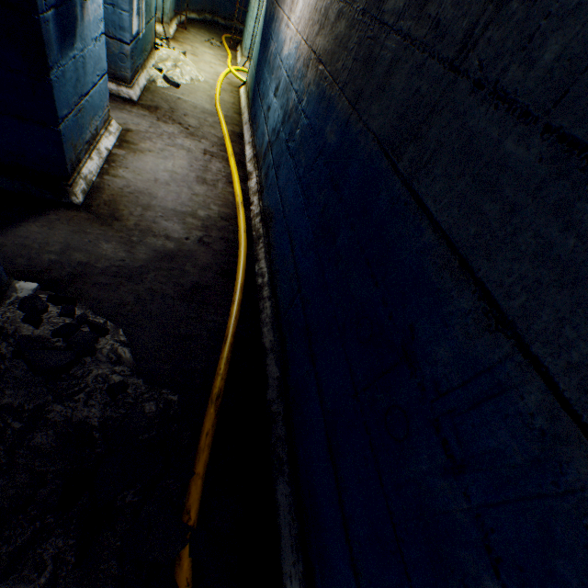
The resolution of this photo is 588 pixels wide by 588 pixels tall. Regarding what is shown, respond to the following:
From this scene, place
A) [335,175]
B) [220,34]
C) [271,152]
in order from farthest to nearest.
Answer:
[220,34] > [271,152] > [335,175]

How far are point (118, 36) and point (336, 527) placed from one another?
17.5ft

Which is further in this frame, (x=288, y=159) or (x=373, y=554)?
(x=288, y=159)

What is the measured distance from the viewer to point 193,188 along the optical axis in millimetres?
3318

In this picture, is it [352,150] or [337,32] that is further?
[337,32]

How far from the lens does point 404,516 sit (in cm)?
93

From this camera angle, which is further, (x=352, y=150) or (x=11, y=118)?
(x=11, y=118)

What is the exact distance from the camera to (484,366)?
752 millimetres

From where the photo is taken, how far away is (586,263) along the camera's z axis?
1.93ft

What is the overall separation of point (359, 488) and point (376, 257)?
36.1 inches

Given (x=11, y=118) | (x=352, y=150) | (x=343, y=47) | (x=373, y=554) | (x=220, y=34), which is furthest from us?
(x=220, y=34)

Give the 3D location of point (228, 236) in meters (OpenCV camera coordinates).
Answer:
(-0.67, -0.59, 3.01)

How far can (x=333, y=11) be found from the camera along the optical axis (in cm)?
204

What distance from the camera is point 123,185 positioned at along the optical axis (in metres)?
2.93

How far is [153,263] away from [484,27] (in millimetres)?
2403

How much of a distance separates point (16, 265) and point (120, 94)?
3.25 meters

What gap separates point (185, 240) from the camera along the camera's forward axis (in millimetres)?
2752

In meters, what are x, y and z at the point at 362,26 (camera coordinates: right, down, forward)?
(0.37, -1.46, 1.61)

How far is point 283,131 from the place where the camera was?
9.36 feet

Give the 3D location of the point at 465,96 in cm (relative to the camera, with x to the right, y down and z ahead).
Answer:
(53, -61, 91)

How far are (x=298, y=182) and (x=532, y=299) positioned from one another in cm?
189

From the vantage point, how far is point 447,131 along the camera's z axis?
0.96 metres

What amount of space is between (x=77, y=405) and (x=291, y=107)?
2782 mm
